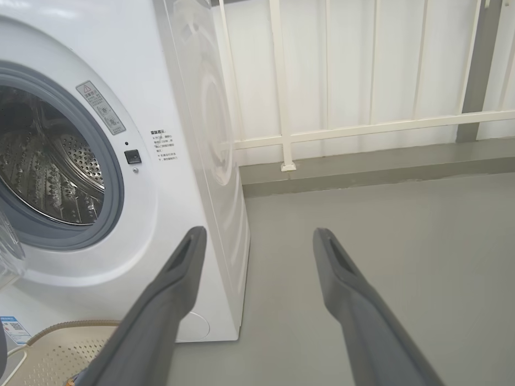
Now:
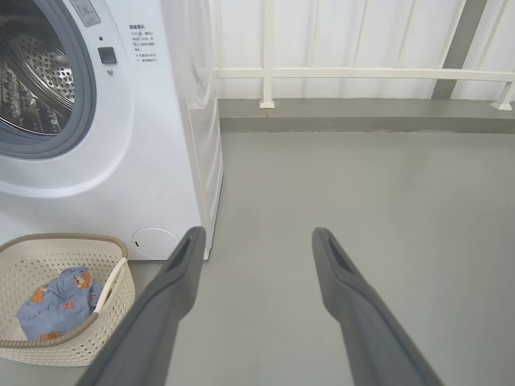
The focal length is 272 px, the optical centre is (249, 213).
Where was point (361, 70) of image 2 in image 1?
[378, 125]
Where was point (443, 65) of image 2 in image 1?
[462, 111]
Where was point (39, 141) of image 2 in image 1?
[75, 233]
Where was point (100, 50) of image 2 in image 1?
[126, 153]
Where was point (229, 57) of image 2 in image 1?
[249, 129]
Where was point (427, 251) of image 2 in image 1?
[485, 315]
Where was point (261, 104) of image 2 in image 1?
[283, 167]
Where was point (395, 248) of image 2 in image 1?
[446, 314]
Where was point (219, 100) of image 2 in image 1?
[241, 167]
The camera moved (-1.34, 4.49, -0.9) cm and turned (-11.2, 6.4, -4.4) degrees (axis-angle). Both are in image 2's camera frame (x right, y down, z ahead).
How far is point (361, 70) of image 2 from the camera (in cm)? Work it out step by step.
In image 1: (378, 125)
Lens distortion: small
Without the rotation = (378, 125) rotated by (11.2, -6.4, 4.4) degrees = (360, 77)
Shift in y = 77 - 70 = 7 px, too small to triangulate
Estimated depth ~ 118.9 cm
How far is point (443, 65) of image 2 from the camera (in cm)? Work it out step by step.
In image 1: (462, 111)
Lens distortion: too large to triangulate
Estimated depth ~ 124.7 cm
